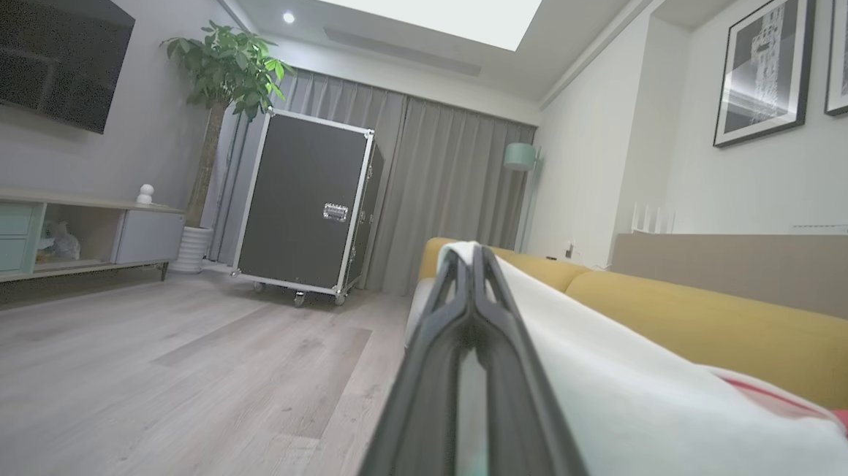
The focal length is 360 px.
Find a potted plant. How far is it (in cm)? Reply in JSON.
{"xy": [227, 68], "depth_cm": 258.5}
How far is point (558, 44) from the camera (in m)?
2.832
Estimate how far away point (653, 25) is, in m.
2.004
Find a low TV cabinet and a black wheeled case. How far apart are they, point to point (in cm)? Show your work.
Low TV cabinet: at (80, 232), depth ~ 185.4 cm
Black wheeled case: at (308, 213), depth ~ 240.6 cm
Offset in the image plane ~ 104.9 cm
Depth offset = 240.6 - 185.4 = 55.2 cm
Distance = sqrt(offset in the image plane**2 + depth offset**2) = sqrt(104.9**2 + 55.2**2) = 118.5 cm
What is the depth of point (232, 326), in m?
1.822
